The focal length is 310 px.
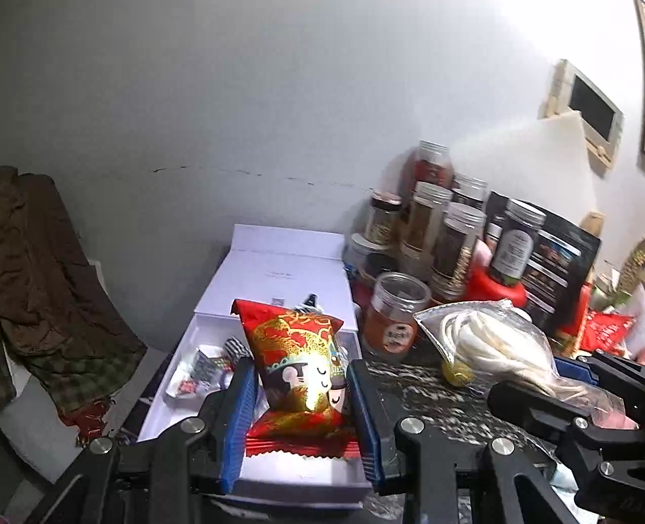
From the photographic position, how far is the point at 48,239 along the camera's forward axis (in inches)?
21.27

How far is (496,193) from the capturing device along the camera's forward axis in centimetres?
51.5

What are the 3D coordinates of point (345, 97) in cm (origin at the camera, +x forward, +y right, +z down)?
(51.7, 4.6, -30.5)

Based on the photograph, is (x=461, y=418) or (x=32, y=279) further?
(x=32, y=279)

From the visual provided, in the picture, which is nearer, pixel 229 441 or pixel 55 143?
pixel 229 441

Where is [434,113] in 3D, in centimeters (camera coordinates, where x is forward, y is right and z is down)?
(51.0, 21.3, -27.9)

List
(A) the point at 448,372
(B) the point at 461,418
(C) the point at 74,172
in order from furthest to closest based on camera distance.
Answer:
1. (C) the point at 74,172
2. (A) the point at 448,372
3. (B) the point at 461,418

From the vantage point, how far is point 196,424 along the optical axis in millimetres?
71

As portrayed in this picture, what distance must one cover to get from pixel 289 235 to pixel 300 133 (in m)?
0.204

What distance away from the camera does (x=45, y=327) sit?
49.3 centimetres

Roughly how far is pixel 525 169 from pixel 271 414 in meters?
0.647

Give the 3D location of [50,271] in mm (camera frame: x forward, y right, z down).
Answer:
(541, -654, 9)

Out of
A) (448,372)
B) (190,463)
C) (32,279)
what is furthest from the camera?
(32,279)

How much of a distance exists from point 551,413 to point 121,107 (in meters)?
0.823

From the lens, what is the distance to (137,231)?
67.1 cm

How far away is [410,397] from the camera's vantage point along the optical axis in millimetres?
393

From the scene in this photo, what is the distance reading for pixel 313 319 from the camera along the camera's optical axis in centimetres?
12.0

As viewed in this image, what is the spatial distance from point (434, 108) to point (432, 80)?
0.056 m

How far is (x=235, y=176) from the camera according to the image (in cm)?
60.0

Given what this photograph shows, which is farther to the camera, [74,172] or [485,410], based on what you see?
[74,172]

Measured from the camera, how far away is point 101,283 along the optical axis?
745mm

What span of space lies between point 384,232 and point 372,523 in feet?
1.541

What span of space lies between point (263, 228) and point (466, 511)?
22.85 inches
